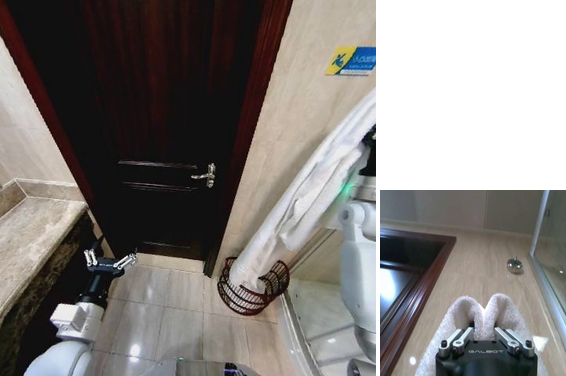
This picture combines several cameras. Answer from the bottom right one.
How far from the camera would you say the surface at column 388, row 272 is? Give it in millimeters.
838mm
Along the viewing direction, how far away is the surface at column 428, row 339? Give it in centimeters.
41.3cm
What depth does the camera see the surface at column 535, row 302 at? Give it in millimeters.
541mm
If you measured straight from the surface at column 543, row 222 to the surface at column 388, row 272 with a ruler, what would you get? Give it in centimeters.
98.6cm
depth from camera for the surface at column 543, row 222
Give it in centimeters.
70.8cm
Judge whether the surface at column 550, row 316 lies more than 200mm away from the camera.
Yes
